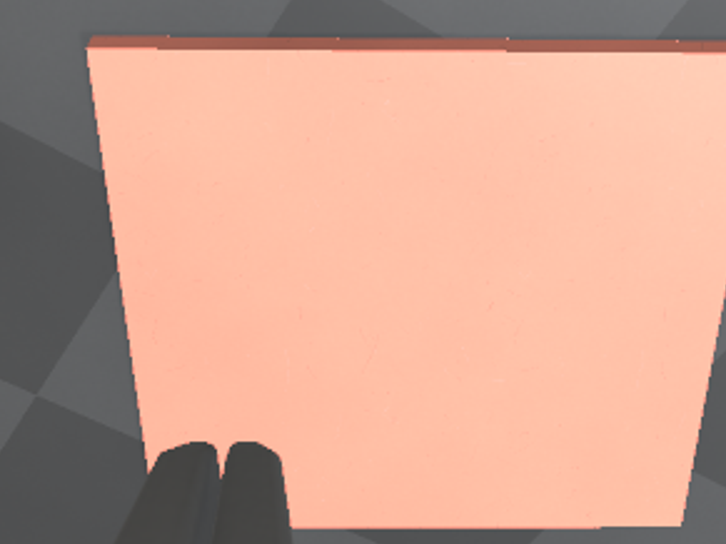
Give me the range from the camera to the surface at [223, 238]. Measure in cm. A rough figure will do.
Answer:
about 20 centimeters
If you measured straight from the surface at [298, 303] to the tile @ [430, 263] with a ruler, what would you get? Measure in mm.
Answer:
about 23 millimeters
